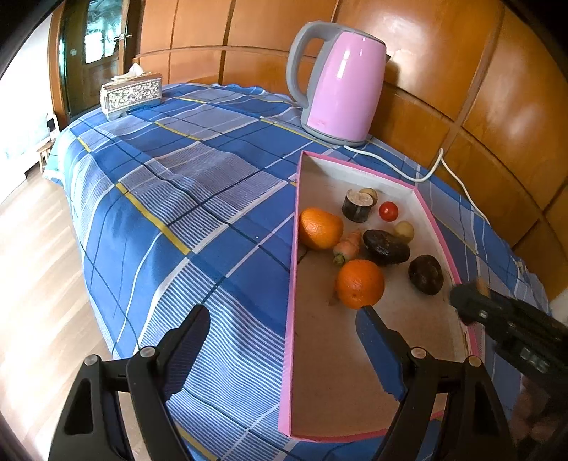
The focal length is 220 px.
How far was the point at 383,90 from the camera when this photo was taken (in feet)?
1.279

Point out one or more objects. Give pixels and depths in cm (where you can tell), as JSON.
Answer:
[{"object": "carrot", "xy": [348, 245], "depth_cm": 18.0}, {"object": "pink tray", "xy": [295, 284]}, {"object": "checked cloth", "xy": [177, 184], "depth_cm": 21.7}]

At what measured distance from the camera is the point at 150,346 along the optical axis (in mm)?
68

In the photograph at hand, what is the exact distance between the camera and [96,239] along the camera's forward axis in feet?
0.624

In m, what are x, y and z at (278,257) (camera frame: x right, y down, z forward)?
(-0.003, 0.010, 0.184)

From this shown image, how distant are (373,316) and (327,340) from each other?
0.199 ft

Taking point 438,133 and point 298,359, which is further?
point 438,133

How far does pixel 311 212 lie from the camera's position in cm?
17.7

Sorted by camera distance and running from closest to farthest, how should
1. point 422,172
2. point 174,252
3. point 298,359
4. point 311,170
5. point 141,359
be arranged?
point 141,359
point 298,359
point 174,252
point 311,170
point 422,172

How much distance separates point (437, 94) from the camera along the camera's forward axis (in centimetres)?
31.4

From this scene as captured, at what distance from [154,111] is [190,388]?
1.824 feet

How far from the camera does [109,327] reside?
0.582 ft

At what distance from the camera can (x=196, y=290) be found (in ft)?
0.508

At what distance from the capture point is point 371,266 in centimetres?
15.1

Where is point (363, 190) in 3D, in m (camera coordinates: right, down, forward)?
(0.099, -0.068, 0.247)

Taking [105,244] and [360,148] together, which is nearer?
[105,244]

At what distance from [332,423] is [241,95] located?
694 millimetres

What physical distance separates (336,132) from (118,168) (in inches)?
14.39
